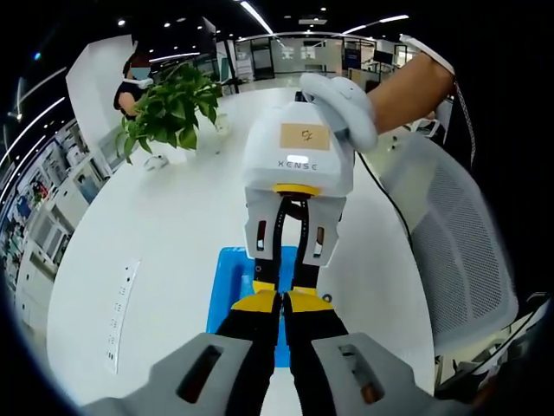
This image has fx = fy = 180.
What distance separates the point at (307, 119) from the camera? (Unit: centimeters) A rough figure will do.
The camera is 9cm from the point at (307, 119).
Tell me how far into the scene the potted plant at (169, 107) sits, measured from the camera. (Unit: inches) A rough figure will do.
I'd say 15in.
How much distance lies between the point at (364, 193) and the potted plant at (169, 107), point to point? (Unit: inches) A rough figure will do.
Estimated: 22in.
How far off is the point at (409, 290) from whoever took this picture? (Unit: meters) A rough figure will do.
The point at (409, 290) sits about 0.23m away.
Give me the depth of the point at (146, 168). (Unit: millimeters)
Roughly 593mm from the viewpoint.
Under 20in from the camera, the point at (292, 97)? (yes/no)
No
